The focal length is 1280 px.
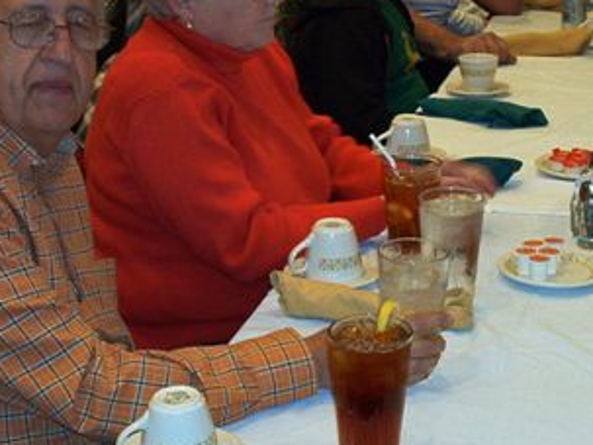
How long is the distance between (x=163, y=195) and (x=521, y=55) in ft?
5.57

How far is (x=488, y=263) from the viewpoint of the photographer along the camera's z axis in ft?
6.12

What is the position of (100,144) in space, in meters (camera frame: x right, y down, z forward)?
(-0.31, -0.13, 2.05)

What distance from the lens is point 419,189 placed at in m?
1.86

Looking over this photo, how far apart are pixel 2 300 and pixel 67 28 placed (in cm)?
40

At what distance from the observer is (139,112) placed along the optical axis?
1942 mm

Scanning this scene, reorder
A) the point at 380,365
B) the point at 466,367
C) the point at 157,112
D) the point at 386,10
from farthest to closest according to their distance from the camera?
1. the point at 386,10
2. the point at 157,112
3. the point at 466,367
4. the point at 380,365

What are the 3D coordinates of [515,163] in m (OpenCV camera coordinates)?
(0.38, -0.10, 2.23)

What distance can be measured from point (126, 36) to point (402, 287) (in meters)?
2.73

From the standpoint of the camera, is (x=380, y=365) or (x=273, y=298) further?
(x=273, y=298)

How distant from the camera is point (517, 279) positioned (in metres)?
1.77

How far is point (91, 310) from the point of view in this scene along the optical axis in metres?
1.79

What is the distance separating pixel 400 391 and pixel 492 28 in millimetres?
2818

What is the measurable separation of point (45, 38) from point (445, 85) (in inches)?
59.3

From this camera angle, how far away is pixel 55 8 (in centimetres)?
163

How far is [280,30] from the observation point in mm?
3191

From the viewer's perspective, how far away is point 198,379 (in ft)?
4.70

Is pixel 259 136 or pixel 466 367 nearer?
pixel 466 367

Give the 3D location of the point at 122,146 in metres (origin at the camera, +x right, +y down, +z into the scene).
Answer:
(-0.27, -0.12, 1.99)

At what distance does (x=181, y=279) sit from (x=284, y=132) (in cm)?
36

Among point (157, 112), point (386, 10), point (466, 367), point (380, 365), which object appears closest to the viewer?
point (380, 365)

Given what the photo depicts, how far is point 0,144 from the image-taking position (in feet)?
5.11

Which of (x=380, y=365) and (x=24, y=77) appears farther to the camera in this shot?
(x=24, y=77)
